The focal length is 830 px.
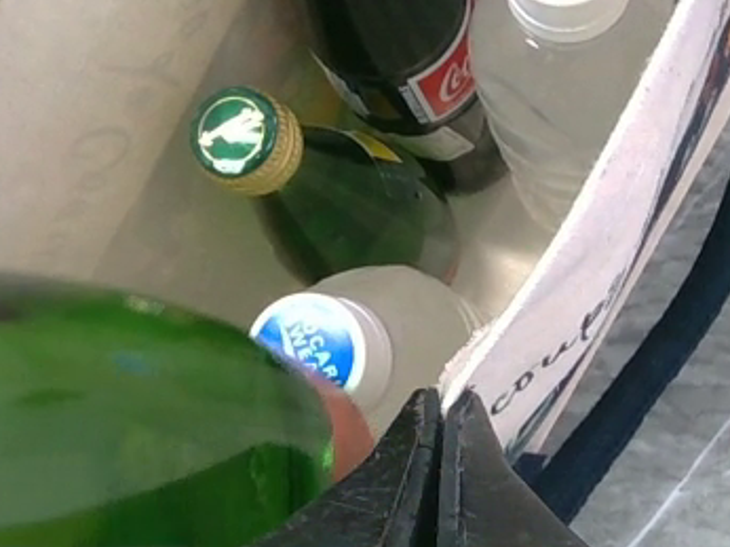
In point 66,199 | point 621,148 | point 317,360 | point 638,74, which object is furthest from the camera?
point 66,199

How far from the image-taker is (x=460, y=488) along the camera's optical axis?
0.095 meters

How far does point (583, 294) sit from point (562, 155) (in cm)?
11.8

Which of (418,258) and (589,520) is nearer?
(418,258)

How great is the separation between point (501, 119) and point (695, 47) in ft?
0.414

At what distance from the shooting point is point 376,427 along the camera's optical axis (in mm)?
201

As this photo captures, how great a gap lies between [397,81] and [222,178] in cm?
6.9

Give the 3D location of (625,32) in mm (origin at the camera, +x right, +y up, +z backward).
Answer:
(66, 61, -206)

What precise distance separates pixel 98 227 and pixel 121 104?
41mm

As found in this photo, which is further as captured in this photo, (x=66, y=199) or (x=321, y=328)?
(x=66, y=199)

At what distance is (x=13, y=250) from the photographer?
9.51 inches

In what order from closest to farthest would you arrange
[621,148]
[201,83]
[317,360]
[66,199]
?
[621,148]
[317,360]
[66,199]
[201,83]

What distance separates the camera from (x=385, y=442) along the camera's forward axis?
11.5 centimetres

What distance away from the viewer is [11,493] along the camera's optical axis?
10.3 centimetres

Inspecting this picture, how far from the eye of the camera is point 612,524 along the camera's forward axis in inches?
14.16

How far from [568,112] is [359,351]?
0.318 feet

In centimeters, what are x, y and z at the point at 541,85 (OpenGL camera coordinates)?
(4.9, 5.2, -22.9)

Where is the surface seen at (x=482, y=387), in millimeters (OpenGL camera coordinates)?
(19, -19, -133)

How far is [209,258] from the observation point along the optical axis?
0.325m

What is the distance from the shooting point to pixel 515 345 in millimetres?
133

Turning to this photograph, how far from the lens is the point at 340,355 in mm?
189

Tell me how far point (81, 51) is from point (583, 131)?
13.6 cm

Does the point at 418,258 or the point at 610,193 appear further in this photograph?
the point at 418,258
